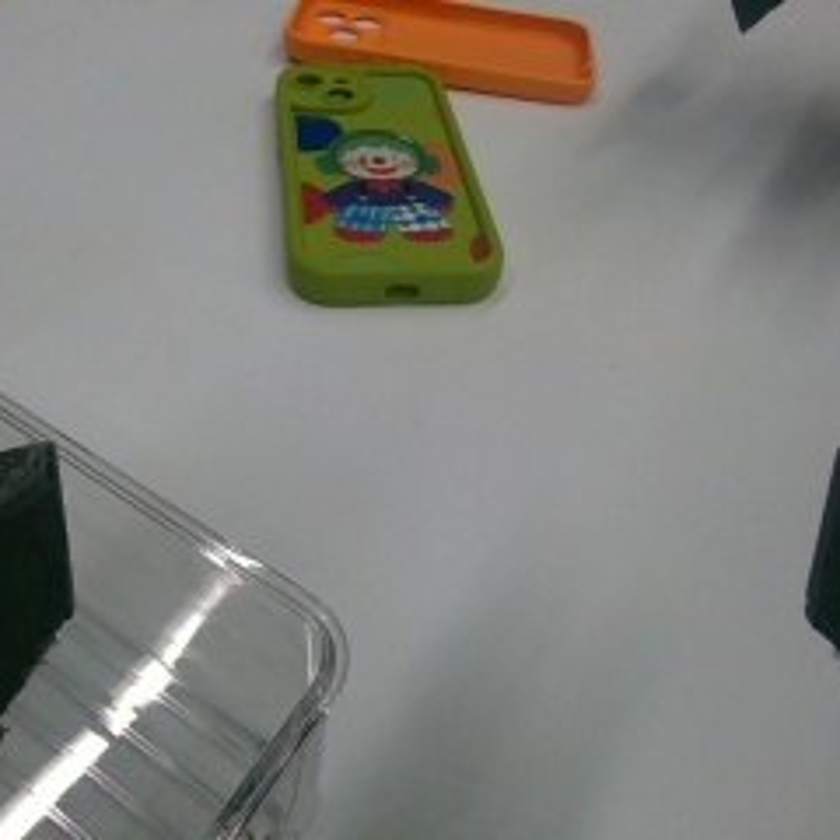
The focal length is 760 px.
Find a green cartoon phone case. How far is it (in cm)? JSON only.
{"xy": [393, 239], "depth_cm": 26.7}
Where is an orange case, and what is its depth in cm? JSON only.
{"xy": [498, 50], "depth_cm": 39.3}
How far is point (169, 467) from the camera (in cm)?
21.3
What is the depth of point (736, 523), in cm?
21.6
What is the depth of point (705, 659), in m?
0.189
